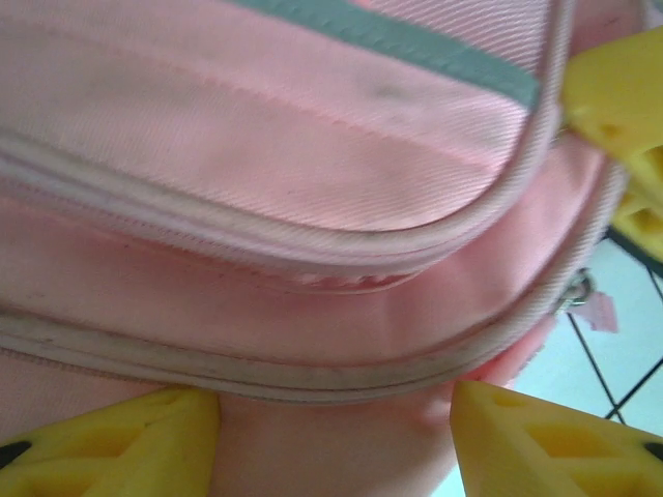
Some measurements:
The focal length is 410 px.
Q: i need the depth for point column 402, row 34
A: 8.2 centimeters.
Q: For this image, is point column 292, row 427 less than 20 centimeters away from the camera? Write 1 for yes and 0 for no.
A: 1
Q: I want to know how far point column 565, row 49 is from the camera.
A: About 9.7 centimeters.
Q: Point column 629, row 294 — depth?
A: Approximately 29.9 centimeters.
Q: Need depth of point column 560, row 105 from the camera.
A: 9.7 centimeters.
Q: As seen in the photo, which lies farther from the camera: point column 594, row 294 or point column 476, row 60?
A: My answer is point column 594, row 294.
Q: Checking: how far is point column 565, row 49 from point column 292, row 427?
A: Around 11.1 centimeters, point to point.
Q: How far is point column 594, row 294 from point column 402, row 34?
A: 27.4 centimeters or so.
